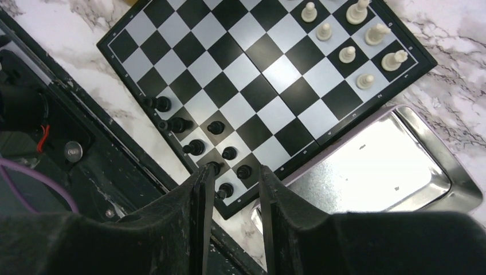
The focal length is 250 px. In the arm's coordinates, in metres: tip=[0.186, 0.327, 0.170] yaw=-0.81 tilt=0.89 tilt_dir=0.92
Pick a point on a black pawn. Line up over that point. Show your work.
Black pawn: at (243, 172)
Going straight down, the gripper lands at: (263, 155)
Error right in the picture: about -0.022 m
Error up in the picture: about -0.019 m
Picture right, in the arm's axes = (cos(yaw), sin(yaw)) = (cos(-0.81), sin(-0.81)) = (0.689, -0.724)
Picture up, in the arm's axes = (-sin(yaw), cos(yaw)) = (0.724, 0.689)
Move = error right * picture right + error up * picture up = -0.022 * (0.689, -0.724) + (-0.019) * (0.724, 0.689) = (-0.029, 0.003) m
New position = tip + move = (0.186, 0.327) + (-0.029, 0.003) = (0.157, 0.330) m
Distance to move = sqrt((-0.029)^2 + 0.003^2) = 0.029 m
Lined up before the move (within 0.02 m)? 0.029 >= 0.02, so no
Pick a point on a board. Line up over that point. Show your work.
Board: at (227, 55)
Going straight down, the gripper lands at: (263, 155)
Error right in the picture: about -0.040 m
Error up in the picture: about 0.114 m
Picture right, in the arm's axes = (cos(yaw), sin(yaw)) = (cos(-0.81), sin(-0.81)) = (0.689, -0.724)
Picture up, in the arm's axes = (-sin(yaw), cos(yaw)) = (0.724, 0.689)
Move = error right * picture right + error up * picture up = -0.040 * (0.689, -0.724) + 0.114 * (0.724, 0.689) = (0.055, 0.108) m
New position = tip + move = (0.186, 0.327) + (0.055, 0.108) = (0.241, 0.435) m
Distance to move = sqrt(0.055^2 + 0.108^2) = 0.121 m
Lined up before the move (within 0.02 m)? 0.121 >= 0.02, so no
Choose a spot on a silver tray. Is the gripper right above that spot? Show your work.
Silver tray: at (388, 169)
Going straight down, the gripper lands at: (263, 155)
Error right in the picture: about 0.135 m
Error up in the picture: about -0.016 m
Picture right, in the arm's axes = (cos(yaw), sin(yaw)) = (cos(-0.81), sin(-0.81)) = (0.689, -0.724)
Picture up, in the arm's axes = (-sin(yaw), cos(yaw)) = (0.724, 0.689)
Move = error right * picture right + error up * picture up = 0.135 * (0.689, -0.724) + (-0.016) * (0.724, 0.689) = (0.081, -0.109) m
New position = tip + move = (0.186, 0.327) + (0.081, -0.109) = (0.267, 0.218) m
Distance to move = sqrt(0.081^2 + (-0.109)^2) = 0.136 m
Lined up (within 0.02 m)? 0.136 >= 0.02, so no
